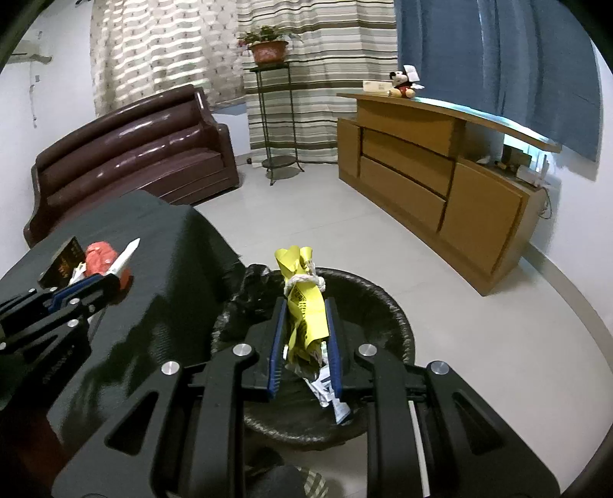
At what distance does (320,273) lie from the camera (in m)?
0.330

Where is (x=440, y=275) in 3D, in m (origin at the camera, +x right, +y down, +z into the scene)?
(0.581, 0.115, 0.905)

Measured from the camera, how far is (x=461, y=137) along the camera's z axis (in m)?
0.656

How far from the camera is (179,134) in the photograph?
163.9 cm

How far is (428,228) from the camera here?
1.011 metres

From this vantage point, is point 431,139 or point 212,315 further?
point 431,139

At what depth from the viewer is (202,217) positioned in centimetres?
33.2

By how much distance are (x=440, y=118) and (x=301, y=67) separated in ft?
4.504

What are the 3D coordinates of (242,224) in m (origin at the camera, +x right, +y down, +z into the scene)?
(-0.374, -0.143, 1.350)

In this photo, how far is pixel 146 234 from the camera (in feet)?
0.871

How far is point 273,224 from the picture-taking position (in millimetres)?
1324

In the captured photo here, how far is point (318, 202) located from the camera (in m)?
1.467

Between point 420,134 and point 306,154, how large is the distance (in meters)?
1.250

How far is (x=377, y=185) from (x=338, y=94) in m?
0.654

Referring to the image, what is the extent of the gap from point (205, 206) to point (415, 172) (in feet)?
4.506

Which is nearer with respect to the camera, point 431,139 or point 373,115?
point 431,139

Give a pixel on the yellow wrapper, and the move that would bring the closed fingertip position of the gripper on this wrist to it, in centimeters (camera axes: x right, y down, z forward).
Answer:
(302, 302), offset (-0.3, -0.9, -1.0)
